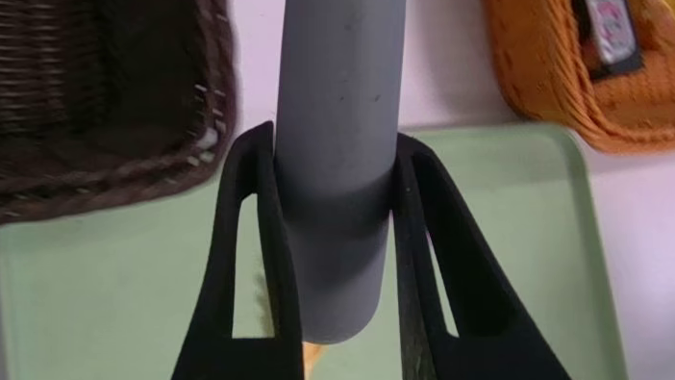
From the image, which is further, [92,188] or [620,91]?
[620,91]

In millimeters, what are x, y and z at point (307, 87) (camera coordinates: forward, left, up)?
(106, 5, 18)

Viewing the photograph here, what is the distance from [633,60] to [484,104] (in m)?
0.102

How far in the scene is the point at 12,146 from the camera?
267 millimetres

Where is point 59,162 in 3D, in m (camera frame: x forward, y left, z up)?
(0.236, 0.110, 0.011)

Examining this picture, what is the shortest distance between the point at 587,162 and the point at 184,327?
0.321 metres

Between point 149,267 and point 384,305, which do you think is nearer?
point 149,267

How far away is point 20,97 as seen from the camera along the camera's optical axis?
29.2 cm

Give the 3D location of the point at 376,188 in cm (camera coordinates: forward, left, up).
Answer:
(11.7, -0.7, 0.0)

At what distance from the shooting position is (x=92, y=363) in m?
0.296

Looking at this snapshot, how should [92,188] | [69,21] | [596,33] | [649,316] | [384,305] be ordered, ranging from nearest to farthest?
1. [92,188]
2. [69,21]
3. [384,305]
4. [596,33]
5. [649,316]

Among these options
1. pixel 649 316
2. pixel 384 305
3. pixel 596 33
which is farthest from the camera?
pixel 649 316

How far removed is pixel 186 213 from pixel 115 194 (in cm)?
10.5

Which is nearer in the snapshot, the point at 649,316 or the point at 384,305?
the point at 384,305

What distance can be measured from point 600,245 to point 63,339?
1.190 feet

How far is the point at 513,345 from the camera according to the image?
0.084m

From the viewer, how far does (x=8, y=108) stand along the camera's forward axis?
0.289 m

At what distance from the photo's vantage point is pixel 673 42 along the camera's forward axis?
0.476m

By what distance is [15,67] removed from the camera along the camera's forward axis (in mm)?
293

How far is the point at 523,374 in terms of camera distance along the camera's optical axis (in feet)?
0.264

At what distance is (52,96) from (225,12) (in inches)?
4.46

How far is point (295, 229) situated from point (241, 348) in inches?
1.60

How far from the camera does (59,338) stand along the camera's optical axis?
0.953 ft
